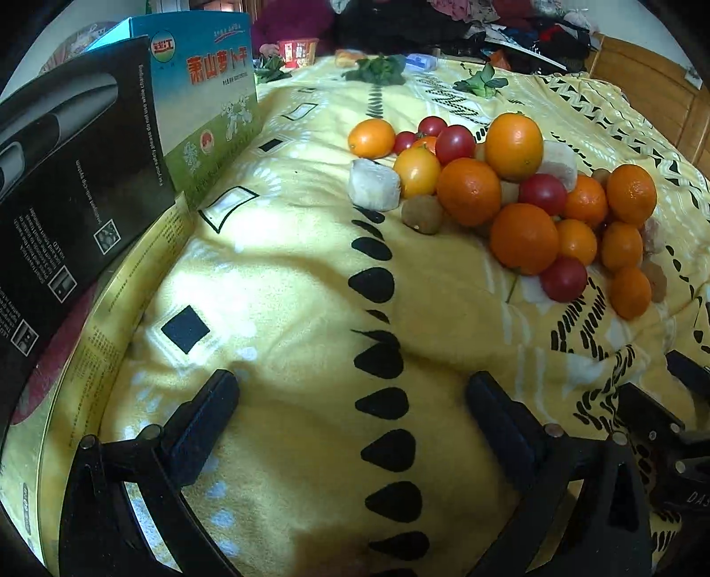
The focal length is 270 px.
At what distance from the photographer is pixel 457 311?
0.367 feet

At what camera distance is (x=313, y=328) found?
0.331 feet

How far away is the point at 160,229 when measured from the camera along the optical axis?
11.4 cm

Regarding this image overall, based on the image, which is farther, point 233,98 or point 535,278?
point 233,98

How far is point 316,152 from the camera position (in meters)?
0.193

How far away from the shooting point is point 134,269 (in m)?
0.099

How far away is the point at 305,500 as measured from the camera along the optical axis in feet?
0.210

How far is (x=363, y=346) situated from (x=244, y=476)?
0.062 meters

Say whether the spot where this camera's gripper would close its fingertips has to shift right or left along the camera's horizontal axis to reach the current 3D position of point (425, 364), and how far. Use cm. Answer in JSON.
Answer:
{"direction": "right", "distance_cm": 2.6}

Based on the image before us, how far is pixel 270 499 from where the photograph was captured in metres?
0.063

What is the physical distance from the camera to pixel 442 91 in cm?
39.2

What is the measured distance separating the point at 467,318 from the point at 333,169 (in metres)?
0.136

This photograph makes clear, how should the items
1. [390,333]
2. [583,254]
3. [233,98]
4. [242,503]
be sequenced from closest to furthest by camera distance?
1. [242,503]
2. [390,333]
3. [583,254]
4. [233,98]

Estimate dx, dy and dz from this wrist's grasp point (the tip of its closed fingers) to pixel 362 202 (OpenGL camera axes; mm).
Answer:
(5, 90, -25)

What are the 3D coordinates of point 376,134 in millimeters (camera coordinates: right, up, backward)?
(18, 128, -190)

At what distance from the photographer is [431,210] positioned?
0.142 m

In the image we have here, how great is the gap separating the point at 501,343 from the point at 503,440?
0.046 metres

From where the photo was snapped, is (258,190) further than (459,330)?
Yes

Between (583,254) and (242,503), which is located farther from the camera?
(583,254)

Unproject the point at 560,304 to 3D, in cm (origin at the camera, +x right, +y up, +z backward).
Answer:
(11.2, -0.5, -11.7)

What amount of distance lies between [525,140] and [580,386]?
0.390 feet

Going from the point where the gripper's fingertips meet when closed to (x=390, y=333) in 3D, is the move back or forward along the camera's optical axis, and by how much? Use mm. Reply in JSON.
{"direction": "back", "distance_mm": 31}

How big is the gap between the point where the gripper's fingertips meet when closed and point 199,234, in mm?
118

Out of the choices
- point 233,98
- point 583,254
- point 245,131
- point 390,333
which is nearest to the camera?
point 390,333

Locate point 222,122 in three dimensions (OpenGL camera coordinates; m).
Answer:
(-0.110, 0.144, -0.174)

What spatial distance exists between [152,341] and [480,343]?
5.71 inches

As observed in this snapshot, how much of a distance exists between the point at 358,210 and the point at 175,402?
126 millimetres
